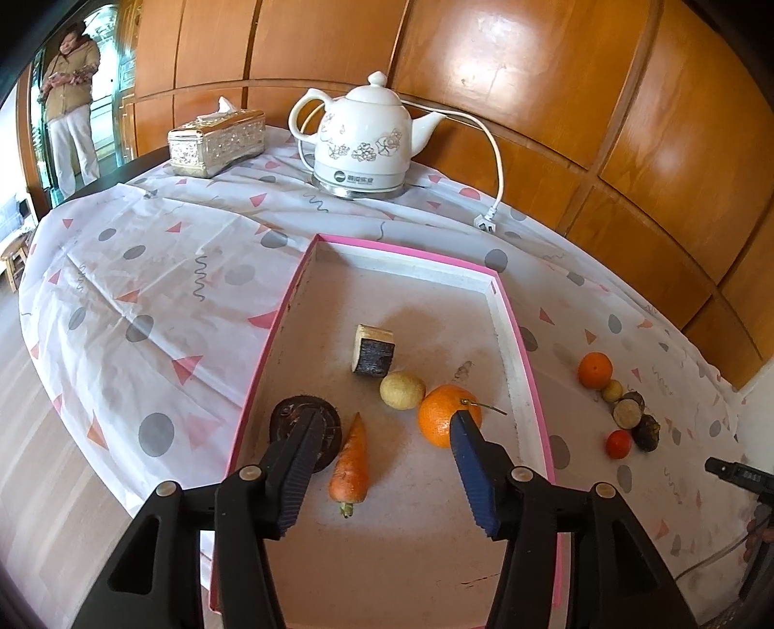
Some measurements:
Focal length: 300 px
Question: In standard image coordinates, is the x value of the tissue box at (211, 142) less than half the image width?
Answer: yes

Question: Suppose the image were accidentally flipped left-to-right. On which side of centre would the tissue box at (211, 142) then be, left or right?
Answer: right

